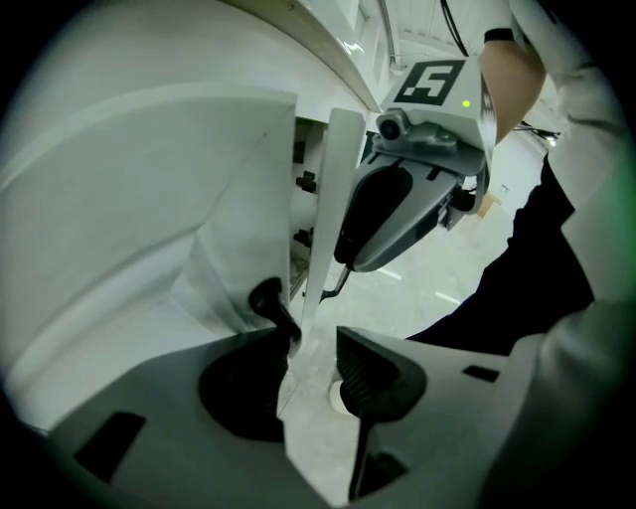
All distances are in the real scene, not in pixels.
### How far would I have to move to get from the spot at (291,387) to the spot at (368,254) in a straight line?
601 mm

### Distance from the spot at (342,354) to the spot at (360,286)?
738 mm

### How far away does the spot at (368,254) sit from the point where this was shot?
98 mm

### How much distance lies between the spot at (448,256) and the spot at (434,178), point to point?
1557 mm

